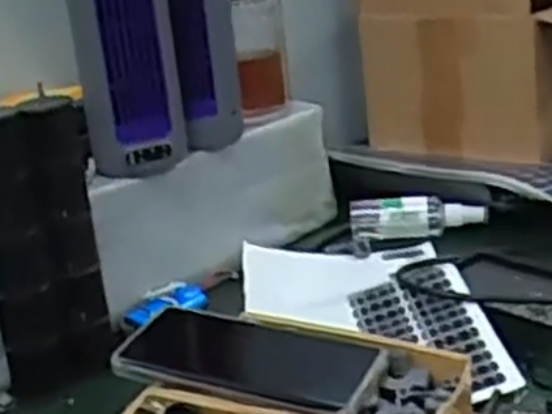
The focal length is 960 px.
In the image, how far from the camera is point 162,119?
811 mm

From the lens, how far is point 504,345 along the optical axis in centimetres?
70.9

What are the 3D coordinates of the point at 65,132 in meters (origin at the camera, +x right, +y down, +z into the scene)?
(-0.152, -0.054, 0.689)

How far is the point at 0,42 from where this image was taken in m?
0.84

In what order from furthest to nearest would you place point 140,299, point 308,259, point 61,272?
point 308,259, point 140,299, point 61,272

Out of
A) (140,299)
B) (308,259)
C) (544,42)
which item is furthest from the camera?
(544,42)

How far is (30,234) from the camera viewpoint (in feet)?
2.27

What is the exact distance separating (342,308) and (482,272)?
0.12 metres

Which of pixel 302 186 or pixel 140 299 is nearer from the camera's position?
pixel 140 299

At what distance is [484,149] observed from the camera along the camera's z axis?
52.92 inches

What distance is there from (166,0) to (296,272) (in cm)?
28.8

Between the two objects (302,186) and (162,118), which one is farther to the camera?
(302,186)

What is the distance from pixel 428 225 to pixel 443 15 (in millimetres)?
315

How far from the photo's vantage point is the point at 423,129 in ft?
4.23

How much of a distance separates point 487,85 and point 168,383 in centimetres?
77.1

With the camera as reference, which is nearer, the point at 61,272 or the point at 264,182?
the point at 61,272

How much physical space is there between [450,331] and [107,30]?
0.36 m

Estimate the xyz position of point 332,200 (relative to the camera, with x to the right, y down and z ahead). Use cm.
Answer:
(5.9, -0.7, 101.8)

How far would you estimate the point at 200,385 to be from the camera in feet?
1.90

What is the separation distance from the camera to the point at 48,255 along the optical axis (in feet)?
2.31

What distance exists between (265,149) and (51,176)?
30.1 cm

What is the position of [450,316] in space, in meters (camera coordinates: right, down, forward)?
(0.135, 0.084, 0.751)

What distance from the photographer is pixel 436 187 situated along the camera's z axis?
38.02 inches
